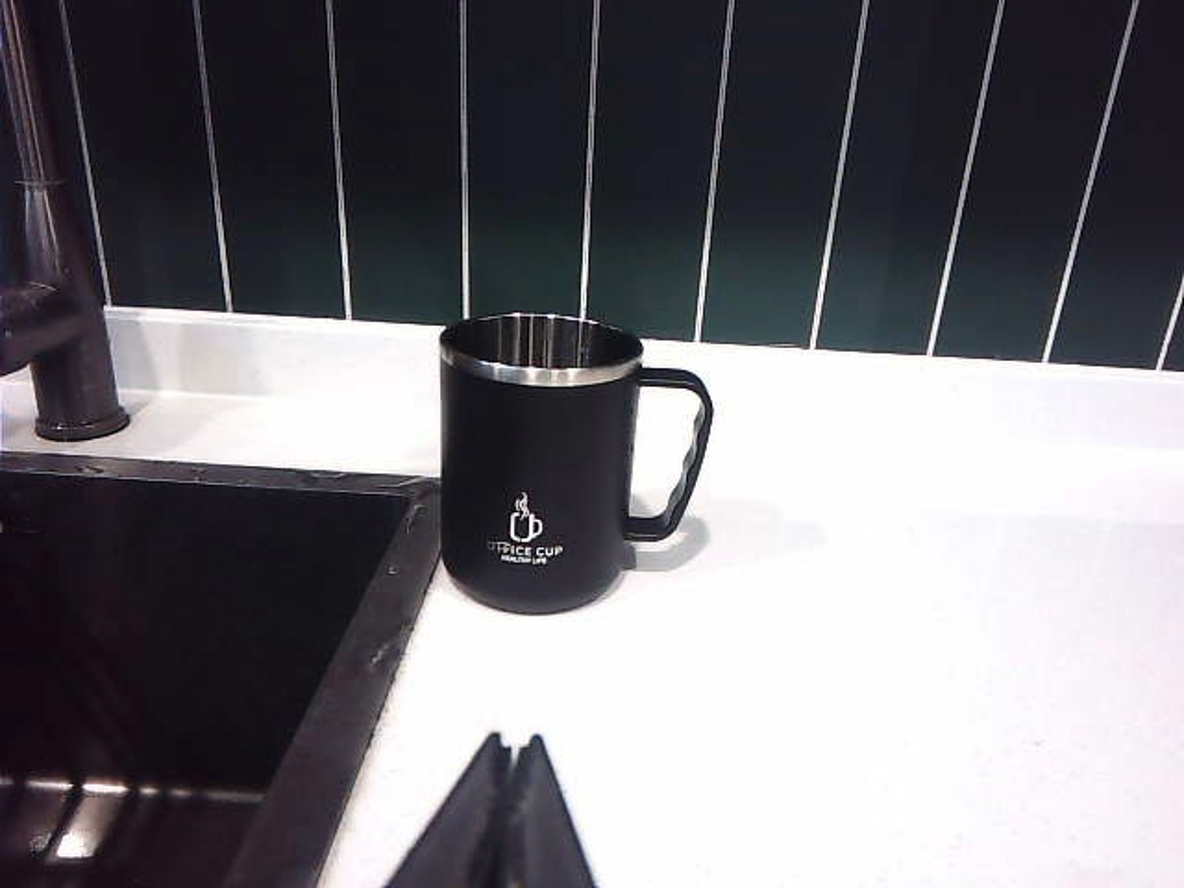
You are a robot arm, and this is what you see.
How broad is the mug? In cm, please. 11.1
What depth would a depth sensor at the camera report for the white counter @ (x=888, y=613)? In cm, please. 37.4
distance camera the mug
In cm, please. 32.7
